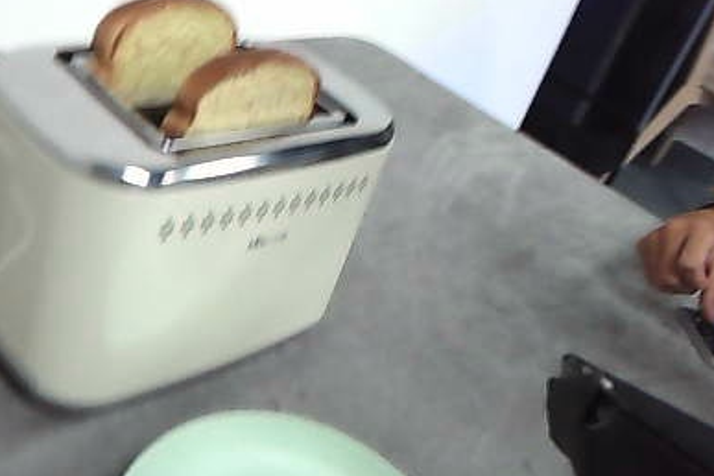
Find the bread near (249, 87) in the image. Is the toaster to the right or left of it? left
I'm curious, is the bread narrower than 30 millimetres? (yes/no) no
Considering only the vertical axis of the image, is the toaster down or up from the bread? down
